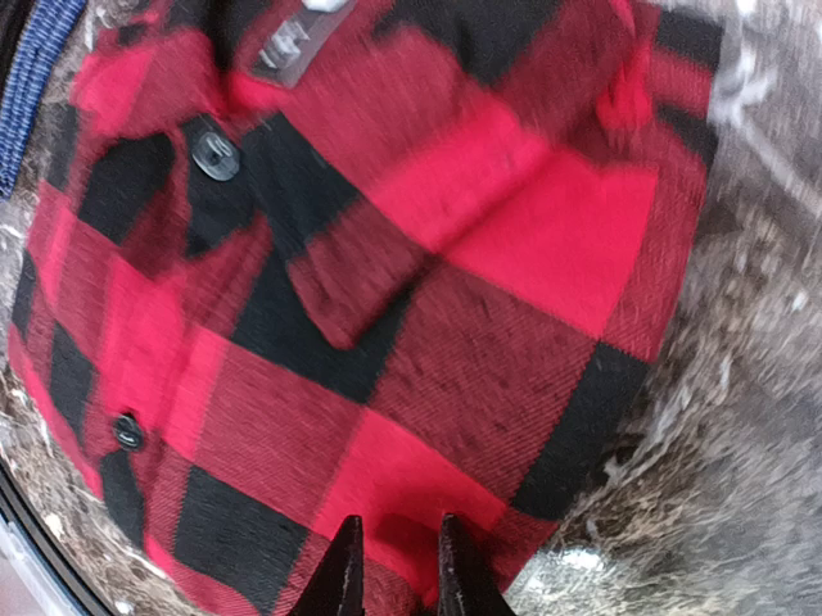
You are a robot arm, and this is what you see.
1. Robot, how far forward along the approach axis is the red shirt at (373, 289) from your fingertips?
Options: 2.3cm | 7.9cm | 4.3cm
2.3cm
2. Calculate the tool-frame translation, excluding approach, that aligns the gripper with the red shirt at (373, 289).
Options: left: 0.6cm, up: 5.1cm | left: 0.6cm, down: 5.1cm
left: 0.6cm, up: 5.1cm
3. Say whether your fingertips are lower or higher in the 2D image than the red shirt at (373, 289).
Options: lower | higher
lower
